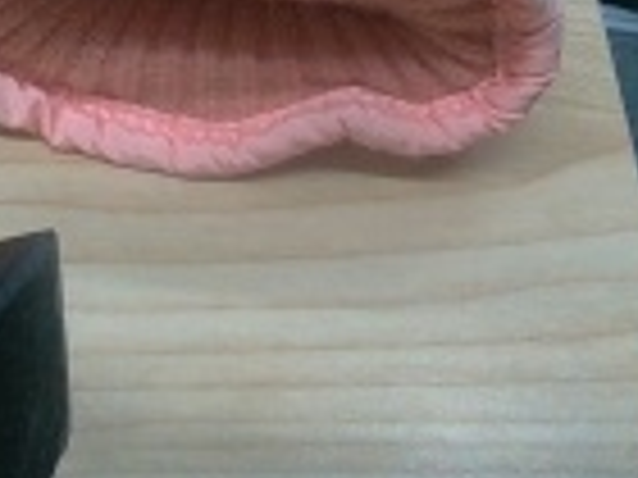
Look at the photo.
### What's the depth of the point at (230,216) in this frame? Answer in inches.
The depth is 6.2 in.

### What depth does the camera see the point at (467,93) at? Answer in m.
Looks like 0.154 m.

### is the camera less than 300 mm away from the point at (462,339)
yep

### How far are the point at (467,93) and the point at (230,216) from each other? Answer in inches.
Just about 1.6 in.

